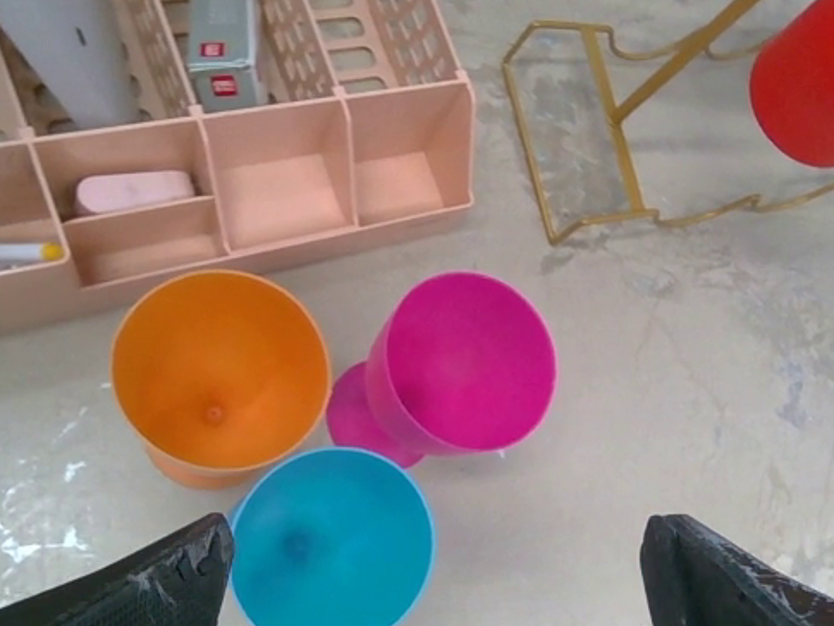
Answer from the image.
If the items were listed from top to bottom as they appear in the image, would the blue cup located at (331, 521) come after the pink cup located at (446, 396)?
yes

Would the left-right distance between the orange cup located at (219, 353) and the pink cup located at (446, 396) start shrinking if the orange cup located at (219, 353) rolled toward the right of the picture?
yes

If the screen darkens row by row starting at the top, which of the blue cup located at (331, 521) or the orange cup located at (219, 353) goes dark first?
the orange cup

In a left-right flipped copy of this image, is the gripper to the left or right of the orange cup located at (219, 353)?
left

